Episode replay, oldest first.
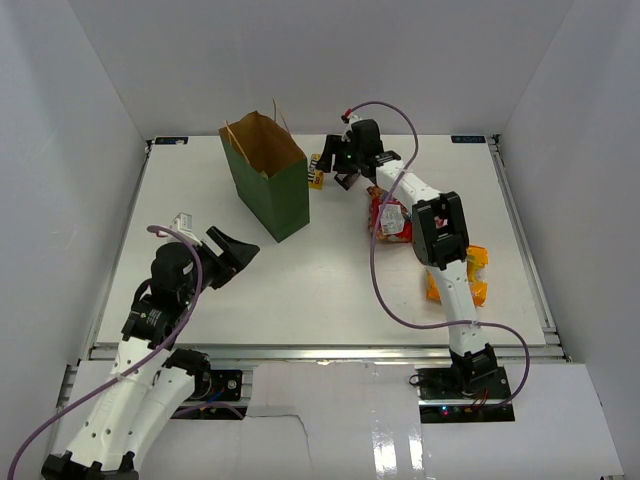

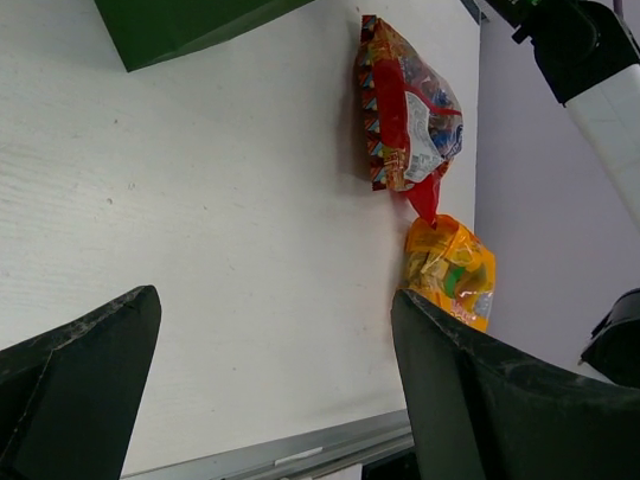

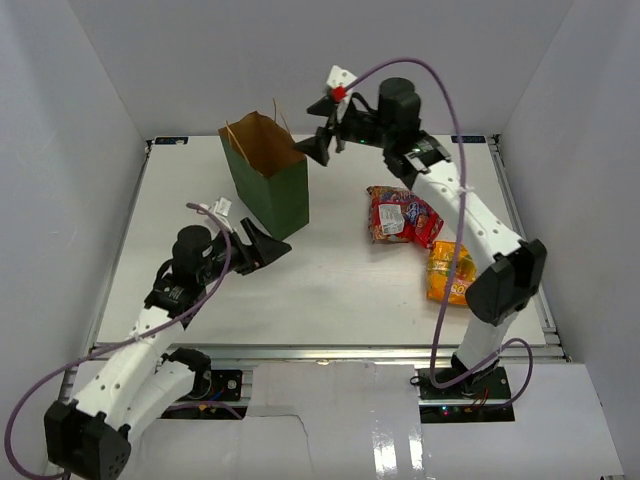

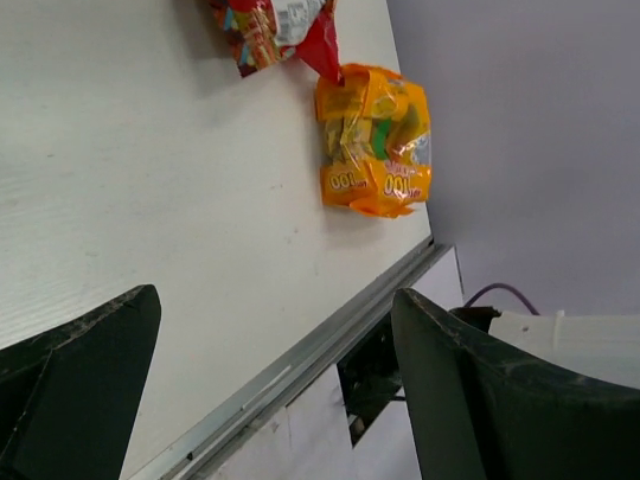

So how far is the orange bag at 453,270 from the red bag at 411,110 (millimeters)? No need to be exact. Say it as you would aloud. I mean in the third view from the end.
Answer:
Two hundred twenty-two millimetres
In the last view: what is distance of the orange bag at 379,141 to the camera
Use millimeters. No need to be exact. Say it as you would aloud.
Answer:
Five hundred twenty-three millimetres
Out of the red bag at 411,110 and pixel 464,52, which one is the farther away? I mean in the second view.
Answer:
Pixel 464,52
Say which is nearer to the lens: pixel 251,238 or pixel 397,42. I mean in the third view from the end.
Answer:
Pixel 251,238
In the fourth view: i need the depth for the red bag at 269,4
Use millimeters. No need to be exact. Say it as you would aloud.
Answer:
Three hundred fifty millimetres
